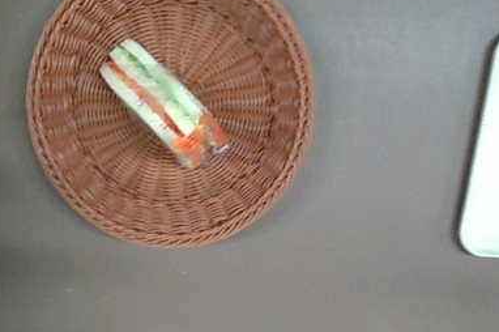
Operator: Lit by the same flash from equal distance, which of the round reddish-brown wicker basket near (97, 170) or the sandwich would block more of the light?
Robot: the round reddish-brown wicker basket
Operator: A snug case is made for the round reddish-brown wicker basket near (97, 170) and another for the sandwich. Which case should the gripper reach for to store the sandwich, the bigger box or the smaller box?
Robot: the smaller box
